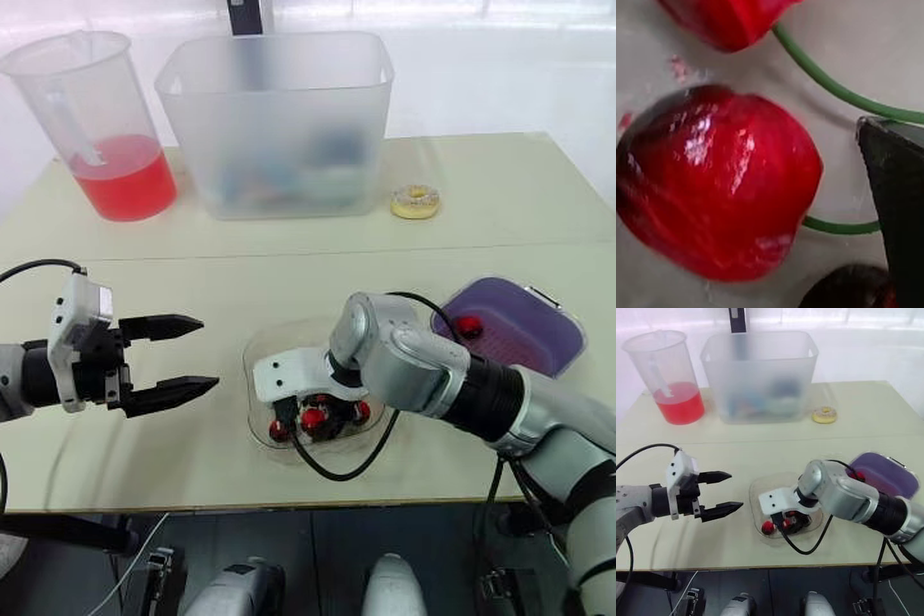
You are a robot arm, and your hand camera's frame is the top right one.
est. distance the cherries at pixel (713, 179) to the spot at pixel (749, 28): 2.3 cm.
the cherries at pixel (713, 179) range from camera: 8.2 cm.
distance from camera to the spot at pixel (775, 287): 11.1 cm.
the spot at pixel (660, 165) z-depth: 8.3 cm.
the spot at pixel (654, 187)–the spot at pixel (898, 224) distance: 4.0 cm.
